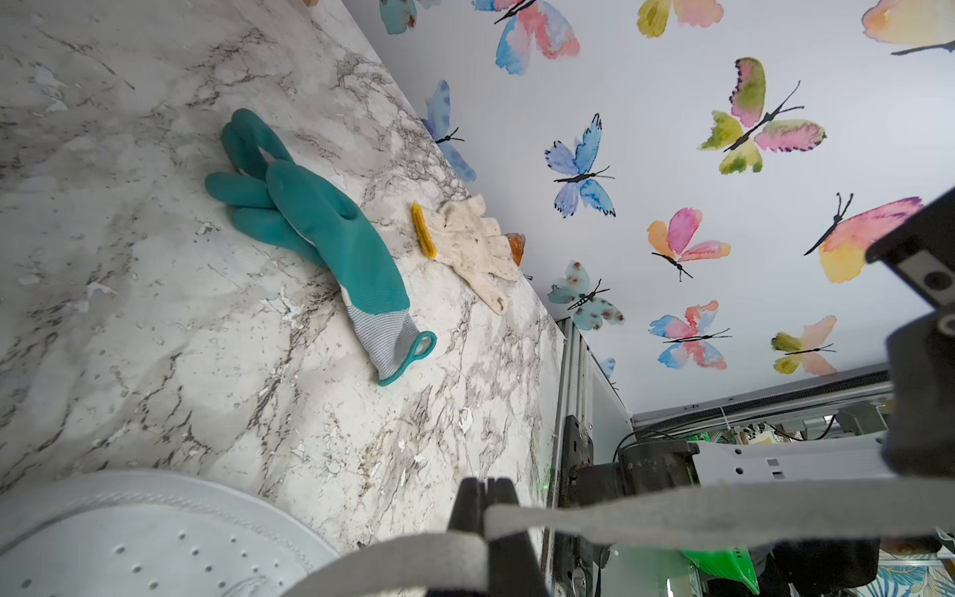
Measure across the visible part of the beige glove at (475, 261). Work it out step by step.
Actual span ≈ 15.4 cm
Opposite edges: (442, 206), (505, 311)
Apparent span = √((505 − 442)² + (311 − 206)²) = 122 px
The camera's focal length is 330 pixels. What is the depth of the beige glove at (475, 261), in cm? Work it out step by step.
Distance = focal length × actual span / apparent span = 330 × 15.4 / 122 = 41.7 cm
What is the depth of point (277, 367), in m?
0.213
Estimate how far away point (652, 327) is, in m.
0.625
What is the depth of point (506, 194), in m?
0.570
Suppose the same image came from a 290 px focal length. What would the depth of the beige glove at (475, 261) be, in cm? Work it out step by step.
Distance = focal length × actual span / apparent span = 290 × 15.4 / 122 = 36.6 cm
